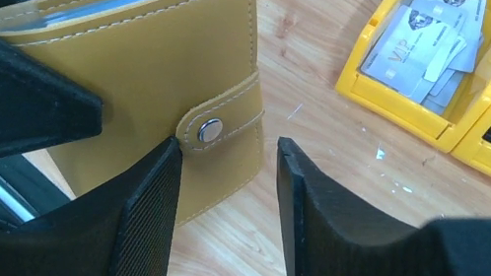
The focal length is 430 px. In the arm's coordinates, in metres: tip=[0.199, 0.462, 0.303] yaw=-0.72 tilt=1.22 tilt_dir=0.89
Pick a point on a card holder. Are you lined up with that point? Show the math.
Card holder: pixel (159, 51)
Spot straight below the gripper: (229, 148)
Gap right in the image ≈ -0.014 m
Gap up in the image ≈ 0.019 m
Image right, in the arm's axes = (cos(yaw), sin(yaw)) = (cos(-0.72), sin(-0.72)) = (0.752, -0.659)
Image up, in the arm's axes = (-sin(yaw), cos(yaw)) = (0.659, 0.752)
Move = gap right · image right + gap up · image up = -0.014 · (0.752, -0.659) + 0.019 · (0.659, 0.752) = (0.002, 0.024) m
New position = tip + move = (0.199, 0.462) + (0.002, 0.024) = (0.201, 0.486) m
Length of the move = √(0.002² + 0.024²) = 0.024 m
Lined up (within 0.02 m)? 0.024 ≥ 0.02, so no
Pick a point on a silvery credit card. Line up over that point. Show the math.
Silvery credit card: pixel (417, 35)
Spot straight below the gripper: (229, 148)
Gap right in the image ≈ 0.148 m
Gap up in the image ≈ 0.165 m
Image right, in the arm's axes = (cos(yaw), sin(yaw)) = (cos(-0.72), sin(-0.72)) = (0.752, -0.659)
Image up, in the arm's axes = (-sin(yaw), cos(yaw)) = (0.659, 0.752)
Move = gap right · image right + gap up · image up = 0.148 · (0.752, -0.659) + 0.165 · (0.659, 0.752) = (0.220, 0.027) m
New position = tip + move = (0.199, 0.462) + (0.220, 0.027) = (0.419, 0.489) m
Length of the move = √(0.220² + 0.027²) = 0.222 m
Lined up already (within 0.02 m)? 0.222 ≥ 0.02, so no
